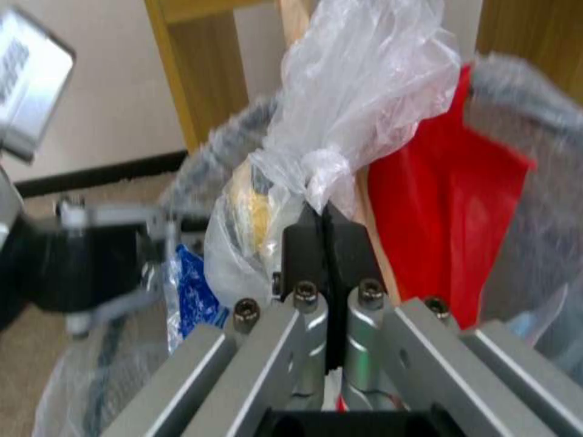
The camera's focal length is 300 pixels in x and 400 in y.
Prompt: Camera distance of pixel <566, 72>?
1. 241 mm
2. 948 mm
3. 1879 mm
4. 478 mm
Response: 4. 478 mm

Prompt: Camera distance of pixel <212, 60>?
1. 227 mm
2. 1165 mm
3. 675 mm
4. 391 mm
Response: 4. 391 mm

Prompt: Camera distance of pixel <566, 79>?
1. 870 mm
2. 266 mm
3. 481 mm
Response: 3. 481 mm

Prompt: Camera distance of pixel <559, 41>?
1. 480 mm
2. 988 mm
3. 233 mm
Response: 1. 480 mm

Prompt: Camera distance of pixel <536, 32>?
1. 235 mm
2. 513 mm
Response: 2. 513 mm

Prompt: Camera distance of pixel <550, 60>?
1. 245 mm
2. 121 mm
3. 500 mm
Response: 3. 500 mm

